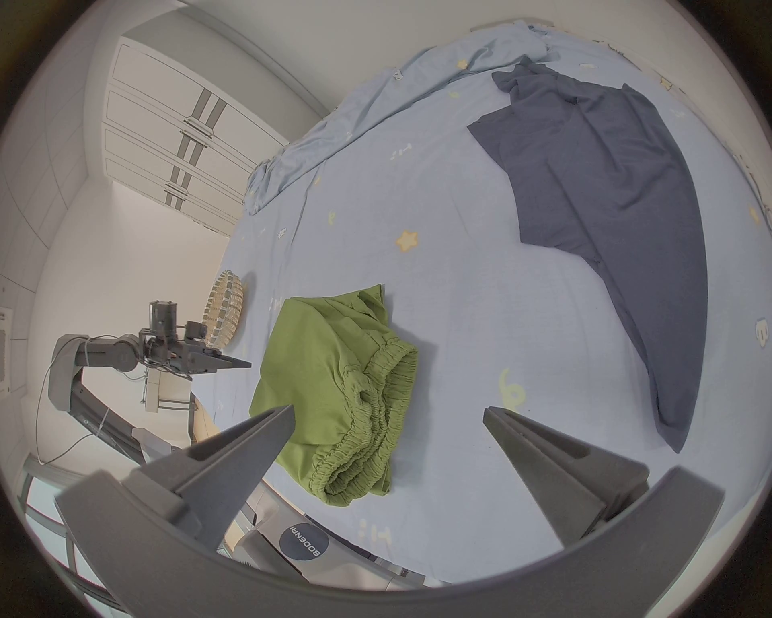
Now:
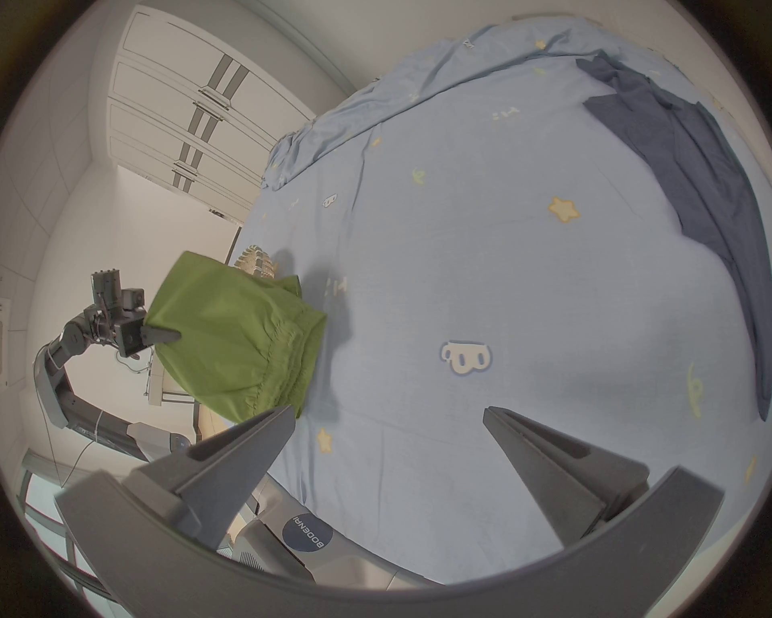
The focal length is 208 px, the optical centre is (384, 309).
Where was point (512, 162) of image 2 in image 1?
[387, 202]
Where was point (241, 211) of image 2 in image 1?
[229, 227]
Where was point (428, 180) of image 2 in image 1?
[335, 221]
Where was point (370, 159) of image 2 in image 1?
[310, 197]
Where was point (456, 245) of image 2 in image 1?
[337, 275]
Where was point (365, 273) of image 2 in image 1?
[290, 295]
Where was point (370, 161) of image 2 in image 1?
[310, 199]
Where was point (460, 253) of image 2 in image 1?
[338, 281]
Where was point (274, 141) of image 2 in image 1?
[254, 166]
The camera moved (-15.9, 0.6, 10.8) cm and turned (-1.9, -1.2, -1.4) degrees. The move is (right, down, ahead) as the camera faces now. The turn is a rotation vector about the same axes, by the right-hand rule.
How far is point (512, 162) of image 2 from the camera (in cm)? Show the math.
Same point in image 1: (387, 202)
Lens distortion: too large to triangulate
Depth ~ 22.2 cm
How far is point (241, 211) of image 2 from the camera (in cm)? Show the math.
Same point in image 1: (229, 227)
Lens distortion: too large to triangulate
Depth ~ 170.0 cm
